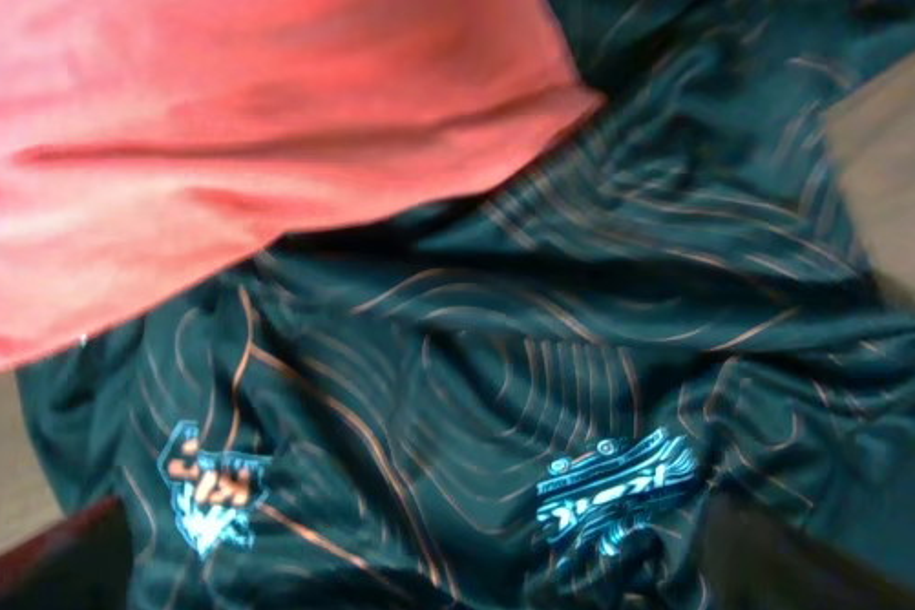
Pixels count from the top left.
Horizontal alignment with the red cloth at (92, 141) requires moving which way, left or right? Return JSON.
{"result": "left"}
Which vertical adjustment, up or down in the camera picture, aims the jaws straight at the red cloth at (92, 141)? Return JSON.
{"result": "up"}
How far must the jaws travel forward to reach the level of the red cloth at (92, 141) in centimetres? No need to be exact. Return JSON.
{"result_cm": 20}
